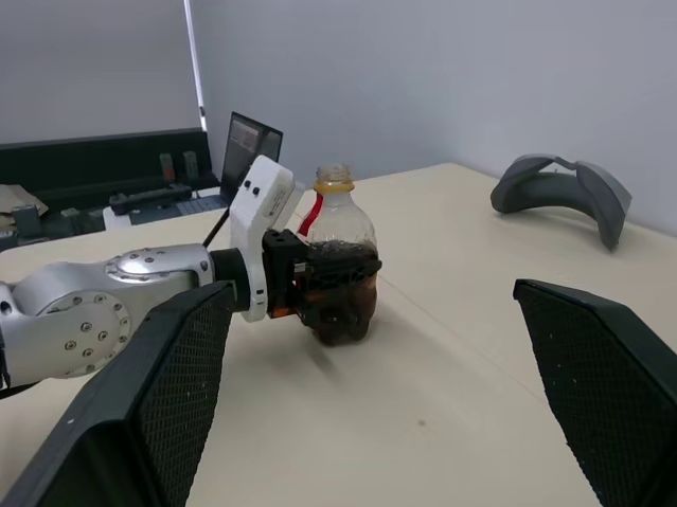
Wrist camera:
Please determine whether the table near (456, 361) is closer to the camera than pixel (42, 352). nope
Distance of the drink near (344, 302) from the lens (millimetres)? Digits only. 329
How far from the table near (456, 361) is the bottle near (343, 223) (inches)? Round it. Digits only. 6
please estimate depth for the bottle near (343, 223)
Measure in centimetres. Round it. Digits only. 32
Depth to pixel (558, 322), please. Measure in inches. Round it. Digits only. 3
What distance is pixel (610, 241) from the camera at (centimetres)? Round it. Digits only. 49
